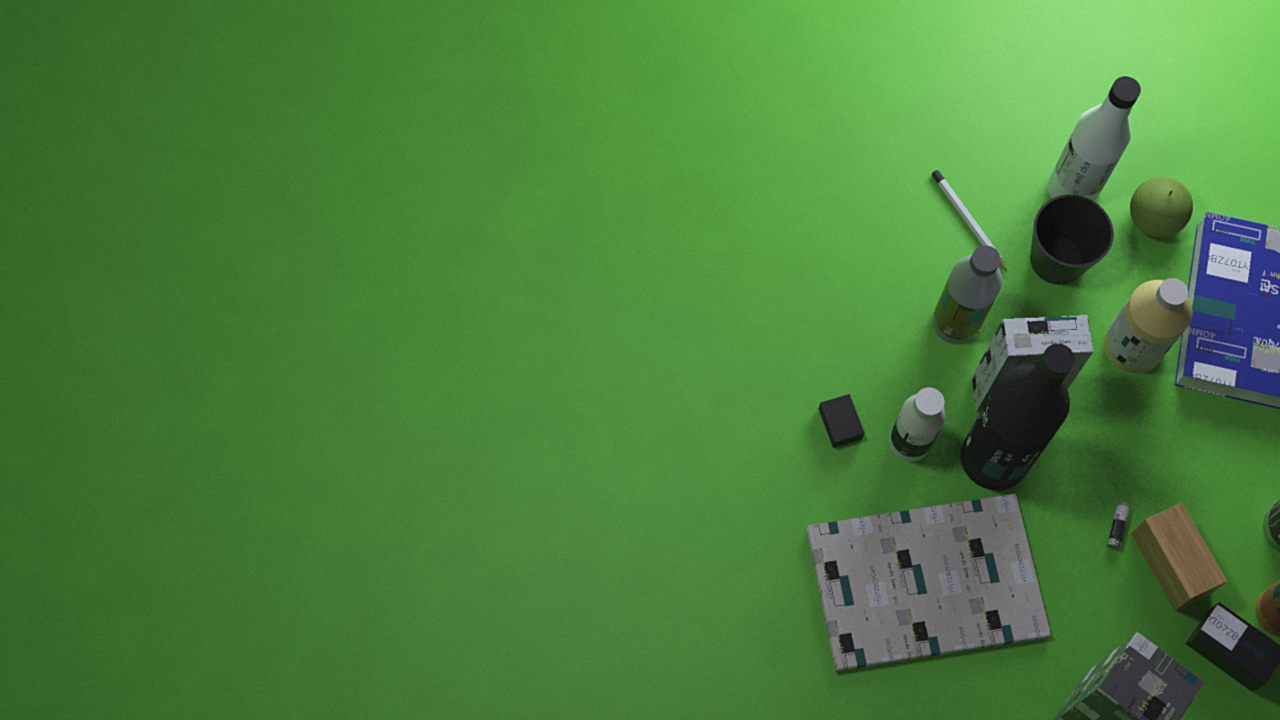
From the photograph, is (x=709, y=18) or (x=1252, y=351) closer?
(x=1252, y=351)

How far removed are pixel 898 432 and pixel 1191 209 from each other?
1.447 ft

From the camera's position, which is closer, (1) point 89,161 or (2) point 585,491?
(2) point 585,491

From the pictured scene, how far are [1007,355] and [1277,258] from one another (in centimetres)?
41.1

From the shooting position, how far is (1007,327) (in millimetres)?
1844

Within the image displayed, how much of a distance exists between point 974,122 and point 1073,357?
1.684 feet

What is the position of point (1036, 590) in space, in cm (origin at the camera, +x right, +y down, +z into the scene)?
(42.1, 24.5, 190.7)

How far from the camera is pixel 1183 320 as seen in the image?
1907 millimetres

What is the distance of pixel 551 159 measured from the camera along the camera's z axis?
6.877 ft

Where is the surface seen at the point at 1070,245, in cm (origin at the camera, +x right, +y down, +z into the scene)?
(49.5, -13.2, 206.3)

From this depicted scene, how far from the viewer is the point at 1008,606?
1.900 metres

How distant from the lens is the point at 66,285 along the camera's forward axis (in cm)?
202.8

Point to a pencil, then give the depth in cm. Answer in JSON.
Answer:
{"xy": [963, 211], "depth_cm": 207.1}

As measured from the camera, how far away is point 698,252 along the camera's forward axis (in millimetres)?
2056

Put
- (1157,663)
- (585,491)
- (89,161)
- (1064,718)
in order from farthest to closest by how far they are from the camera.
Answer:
(89,161), (585,491), (1064,718), (1157,663)

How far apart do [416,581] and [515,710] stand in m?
0.175

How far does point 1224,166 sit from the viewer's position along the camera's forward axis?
2108 mm

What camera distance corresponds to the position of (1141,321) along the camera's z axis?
6.273ft
